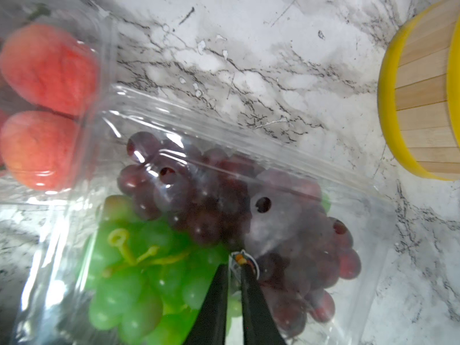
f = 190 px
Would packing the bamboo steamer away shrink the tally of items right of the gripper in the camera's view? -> Yes.
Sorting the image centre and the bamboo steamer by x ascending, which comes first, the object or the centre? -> The centre.
